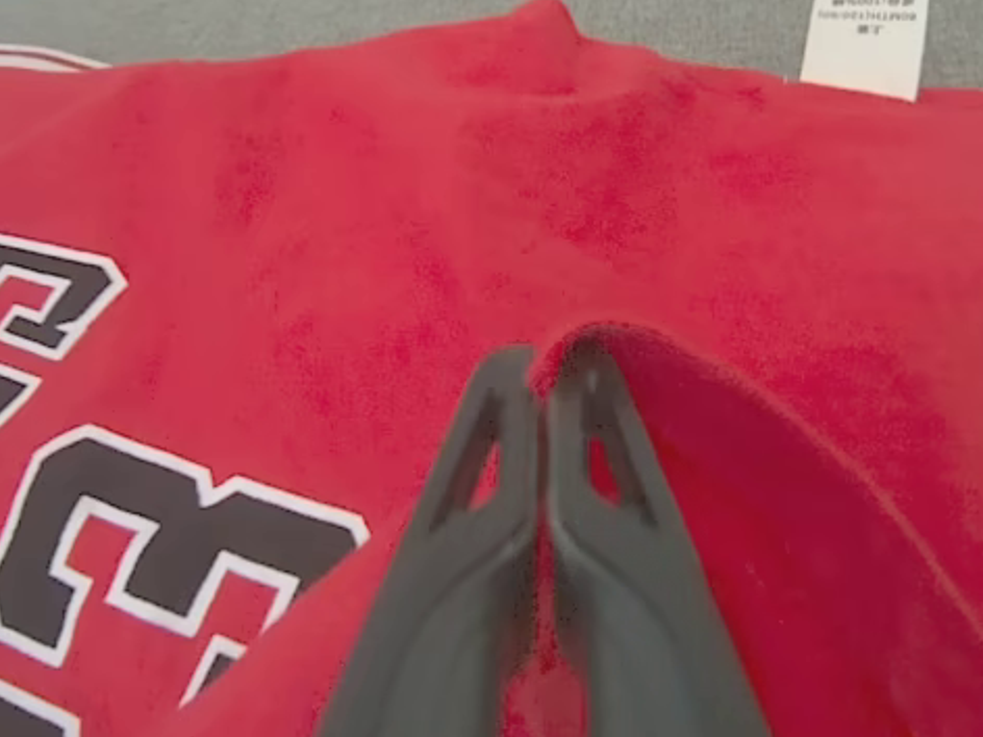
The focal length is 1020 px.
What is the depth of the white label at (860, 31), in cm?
23.9
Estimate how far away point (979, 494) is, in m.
0.162
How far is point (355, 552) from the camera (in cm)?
17.8
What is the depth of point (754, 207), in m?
0.208
